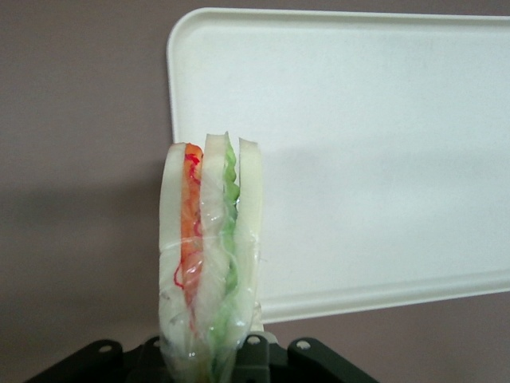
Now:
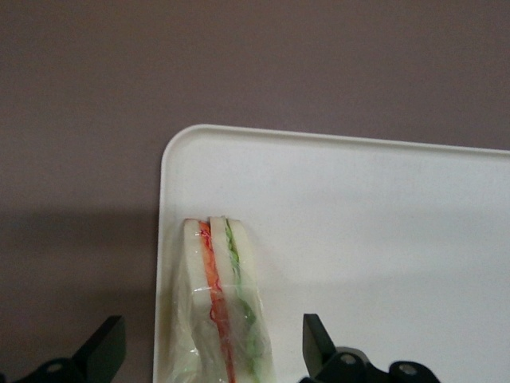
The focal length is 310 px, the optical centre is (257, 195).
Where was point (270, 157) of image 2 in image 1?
[276, 42]
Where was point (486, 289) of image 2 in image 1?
[496, 166]
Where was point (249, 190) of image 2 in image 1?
[258, 78]
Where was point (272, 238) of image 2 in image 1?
[284, 126]
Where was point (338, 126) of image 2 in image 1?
[344, 3]
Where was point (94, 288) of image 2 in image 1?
[118, 186]
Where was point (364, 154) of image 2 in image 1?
[373, 33]
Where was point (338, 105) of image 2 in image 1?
out of view
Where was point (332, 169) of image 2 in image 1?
[340, 51]
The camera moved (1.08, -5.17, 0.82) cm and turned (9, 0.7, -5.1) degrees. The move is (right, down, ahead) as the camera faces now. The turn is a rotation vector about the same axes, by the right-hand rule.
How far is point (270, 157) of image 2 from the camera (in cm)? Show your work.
Same point in image 1: (276, 42)
Lens distortion: small
Corrected for the turn = (276, 42) rotated by (-9, -0.7, 5.1) degrees = (282, 101)
Disparity in y = 101 - 157 = -56 px
Pixels from centre = 101 - 195 = -94 px
Depth = (focal length * move down - pixels from centre * move ahead) / disparity = (310 * (-5.17) - (-94) * 0.82) / (-56) = (-1602.7 - (-77.08)) / (-56) = -1525.62 / (-56) = 27.2 cm
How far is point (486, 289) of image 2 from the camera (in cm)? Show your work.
Same point in image 1: (496, 166)
Lens distortion: small
Corrected for the turn = (496, 166) rotated by (-9, -0.7, 5.1) degrees = (490, 236)
Disparity in y = 236 - 289 = -53 px
Pixels from centre = 236 - 195 = 41 px
Depth = (focal length * move down - pixels from centre * move ahead) / disparity = (310 * (-5.17) - 41 * 0.82) / (-53) = (-1602.7 - 33.62) / (-53) = -1636.32 / (-53) = 30.9 cm
